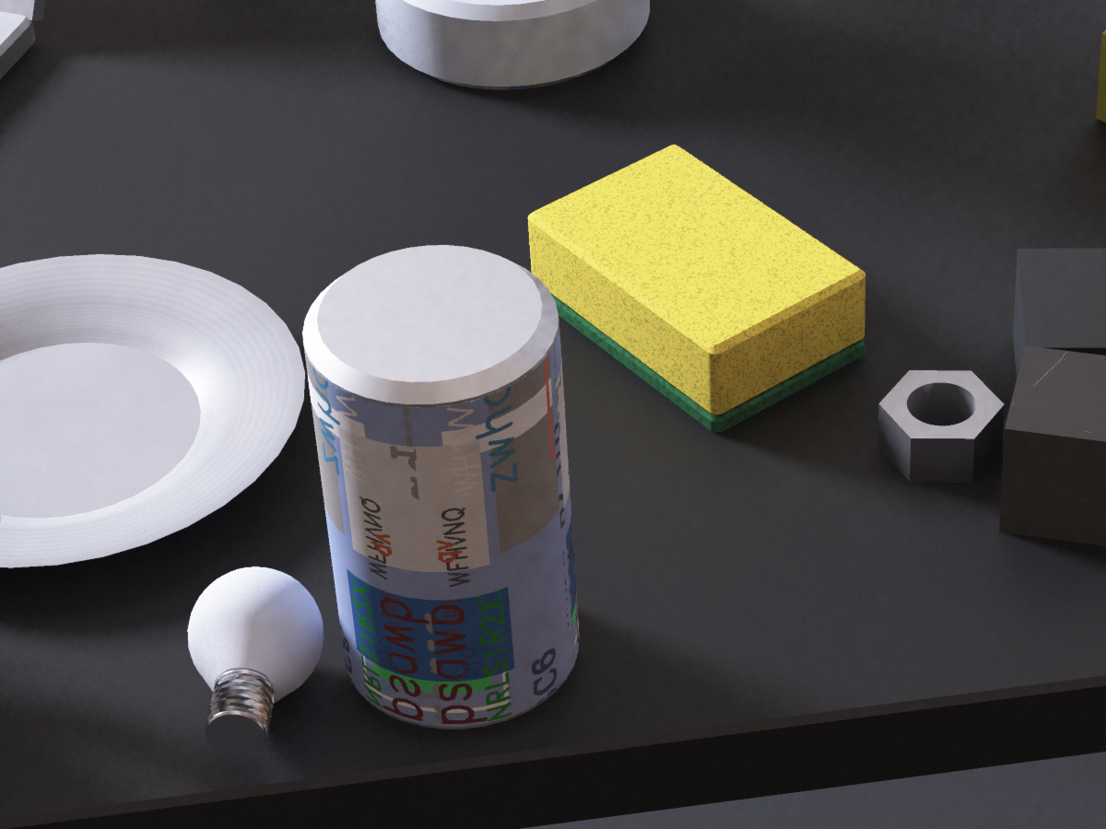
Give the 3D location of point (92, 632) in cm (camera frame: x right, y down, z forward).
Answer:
(-13.2, 6.2, 89.3)

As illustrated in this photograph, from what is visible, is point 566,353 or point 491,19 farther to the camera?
point 491,19

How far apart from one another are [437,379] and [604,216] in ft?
0.702

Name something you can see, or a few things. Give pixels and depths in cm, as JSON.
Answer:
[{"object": "nut", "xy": [940, 426], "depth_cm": 91.8}, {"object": "can", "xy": [445, 484], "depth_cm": 79.4}]

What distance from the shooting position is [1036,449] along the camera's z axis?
883 millimetres

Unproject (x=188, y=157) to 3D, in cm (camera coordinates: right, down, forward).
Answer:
(-12.6, -8.9, 107.8)

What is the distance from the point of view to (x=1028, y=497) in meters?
0.895

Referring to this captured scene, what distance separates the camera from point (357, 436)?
2.596 feet

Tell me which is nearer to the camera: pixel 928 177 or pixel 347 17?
pixel 928 177

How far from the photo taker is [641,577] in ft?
2.949

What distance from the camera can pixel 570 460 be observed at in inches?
37.06

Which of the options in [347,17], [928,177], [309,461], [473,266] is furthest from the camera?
[347,17]

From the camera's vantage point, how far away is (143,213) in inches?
41.47

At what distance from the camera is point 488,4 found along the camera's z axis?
1079mm

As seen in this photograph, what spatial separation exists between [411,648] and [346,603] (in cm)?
2.4

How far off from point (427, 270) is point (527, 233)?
0.726 feet

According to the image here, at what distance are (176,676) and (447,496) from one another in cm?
12.5

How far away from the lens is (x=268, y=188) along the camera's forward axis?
1061 millimetres
